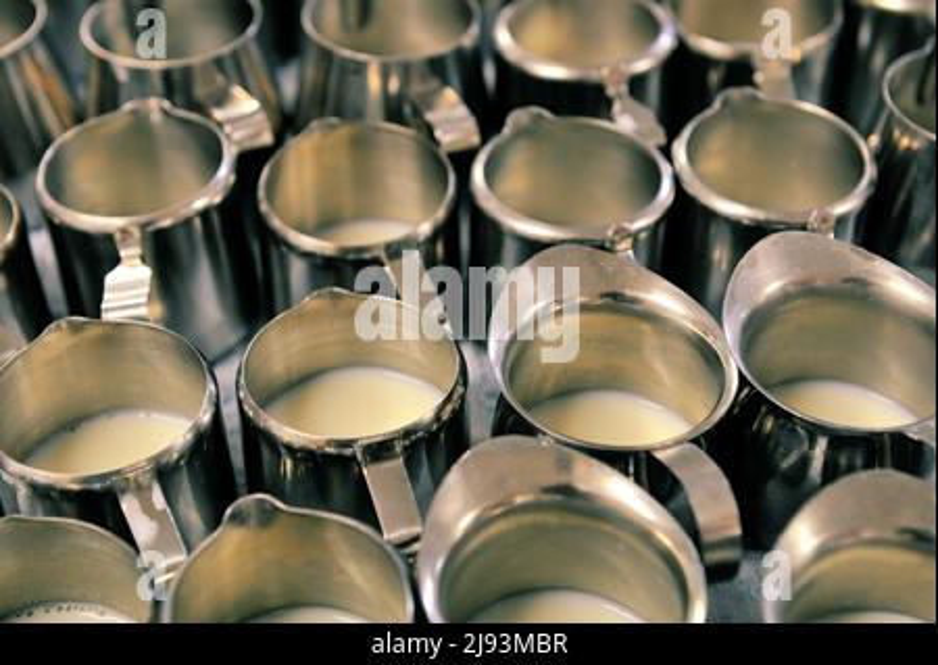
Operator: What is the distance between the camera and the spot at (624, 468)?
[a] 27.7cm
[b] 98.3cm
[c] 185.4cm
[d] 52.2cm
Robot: d
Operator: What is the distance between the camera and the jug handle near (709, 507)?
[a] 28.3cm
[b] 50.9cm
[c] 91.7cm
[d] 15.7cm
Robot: b
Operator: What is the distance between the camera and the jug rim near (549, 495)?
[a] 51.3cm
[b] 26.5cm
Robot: a
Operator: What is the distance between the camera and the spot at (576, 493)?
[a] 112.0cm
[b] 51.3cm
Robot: b
